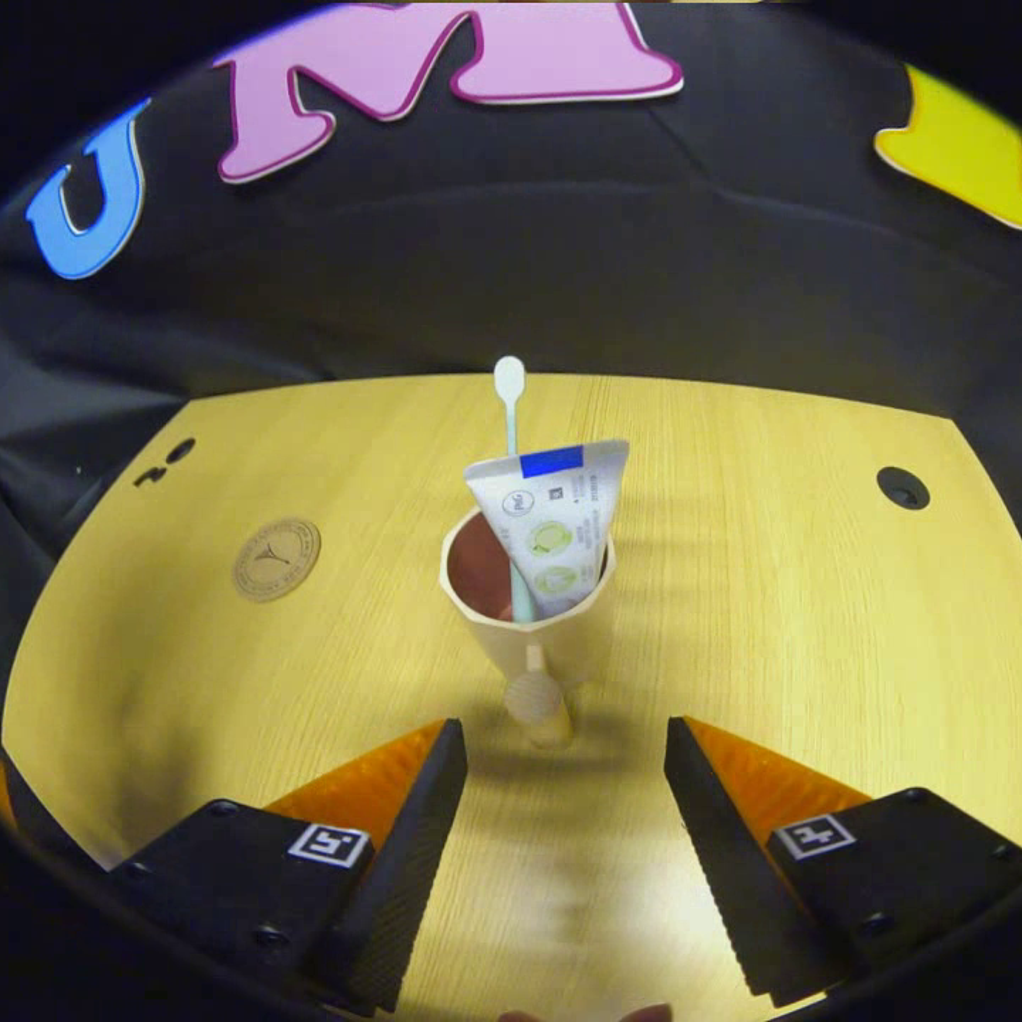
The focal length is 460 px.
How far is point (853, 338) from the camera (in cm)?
32.5
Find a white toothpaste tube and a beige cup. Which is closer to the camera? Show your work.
White toothpaste tube: at (544, 491), depth ≈ 15.1 cm
Beige cup: at (544, 655), depth ≈ 18.0 cm
Depths: 15.1 < 18.0
Answer: white toothpaste tube
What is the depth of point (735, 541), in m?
0.306
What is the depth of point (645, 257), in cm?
30.8
